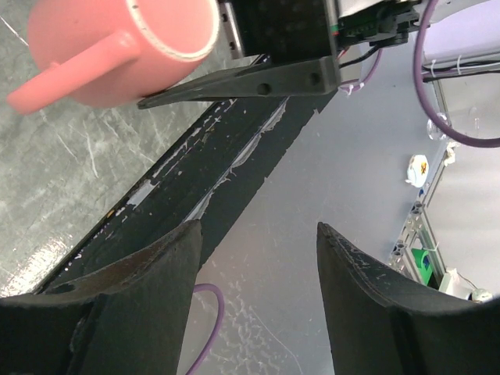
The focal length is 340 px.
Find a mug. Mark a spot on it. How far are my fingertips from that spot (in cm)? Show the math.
Where the fingertips would meet: at (257, 229), depth ≈ 14.9 cm
Mug: at (115, 48), depth ≈ 16.2 cm
Ahead = object depth − fingertip depth = 16.2 − 14.9 = 1.3 cm
Right of the fingertips ≈ -7.0 cm
Down from the fingertips ≈ -8.6 cm
Straight-line distance = √(ahead² + right² + down²) = √(1.3² + (-7.0)² + (-8.6)²) = 11.2 cm
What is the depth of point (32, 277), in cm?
28.4
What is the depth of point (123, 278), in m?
0.08
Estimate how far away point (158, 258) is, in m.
0.10
